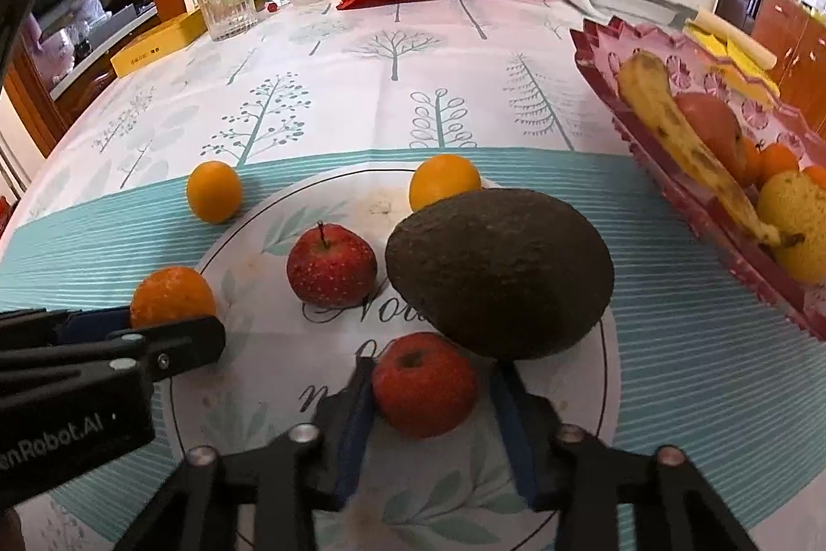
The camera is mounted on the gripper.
(1) Someone sharing the camera's viewpoint is told to glance toward the banana. With 12 o'clock straight ahead, should they glance nearer 9 o'clock or 3 o'clock?
Solution: 3 o'clock.
(2) To nest the small orange at pixel [445, 181] onto the banana, which horizontal direction must the small orange at pixel [445, 181] move as the camera sees it: right or left?
Solution: Right.
